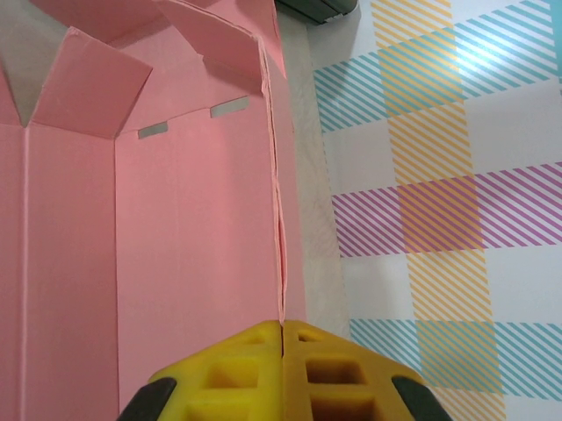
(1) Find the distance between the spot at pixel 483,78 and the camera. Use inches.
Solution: 14.8 inches
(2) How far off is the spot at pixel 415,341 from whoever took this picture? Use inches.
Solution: 17.2 inches
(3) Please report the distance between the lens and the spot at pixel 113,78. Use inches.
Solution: 6.4 inches
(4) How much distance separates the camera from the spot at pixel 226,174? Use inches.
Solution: 5.9 inches
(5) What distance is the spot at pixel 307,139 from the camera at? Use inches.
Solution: 16.0 inches
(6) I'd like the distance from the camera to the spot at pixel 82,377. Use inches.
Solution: 6.3 inches
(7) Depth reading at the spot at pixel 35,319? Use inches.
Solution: 5.8 inches
